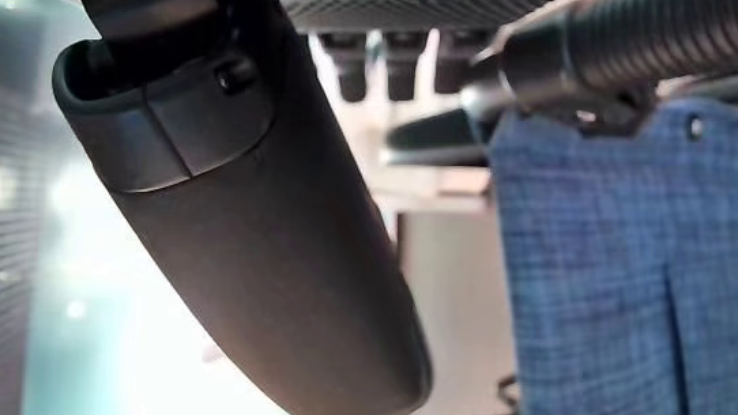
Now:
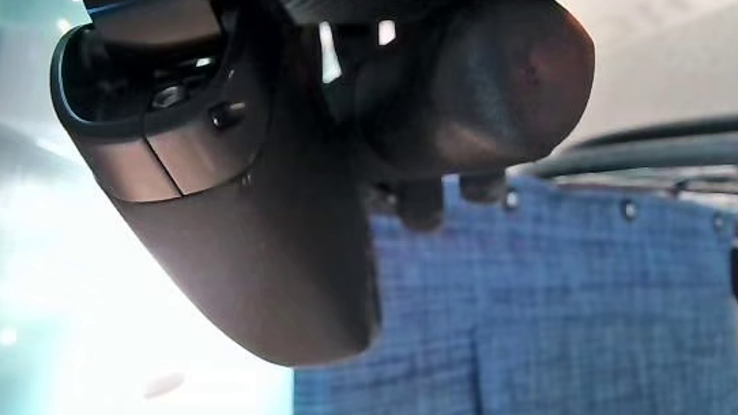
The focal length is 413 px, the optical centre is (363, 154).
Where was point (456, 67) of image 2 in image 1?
moved
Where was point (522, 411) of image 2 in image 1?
[717, 347]
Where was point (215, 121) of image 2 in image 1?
on the gripper
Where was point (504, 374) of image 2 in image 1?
[699, 310]
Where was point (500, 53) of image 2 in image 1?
moved
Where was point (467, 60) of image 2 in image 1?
moved
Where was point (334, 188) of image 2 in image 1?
on the gripper
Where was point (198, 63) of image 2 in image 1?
moved
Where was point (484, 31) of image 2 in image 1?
moved
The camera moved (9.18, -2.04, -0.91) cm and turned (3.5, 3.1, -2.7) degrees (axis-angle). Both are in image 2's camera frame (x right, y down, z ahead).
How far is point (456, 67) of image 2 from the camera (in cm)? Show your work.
Same point in image 1: it moved, so can't triangulate
Depth by eye: about 7.7 cm
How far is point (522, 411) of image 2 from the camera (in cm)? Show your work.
Same point in image 1: (717, 347)
Lens distortion: small
Corrected for the turn = (717, 347) rotated by (-3.5, -3.1, 2.7) degrees = (680, 385)
Shift in x = 680 - 522 = 158 px
Pixels from centre = 680 - 363 = 317 px
Depth = (focal length * move right - pixels from centre * move ahead) / shift = (413 * 9.18 - 317 * (-0.91)) / 158 = (3791.34 - (-288.47)) / 158 = 4079.81 / 158 = 25.8 cm
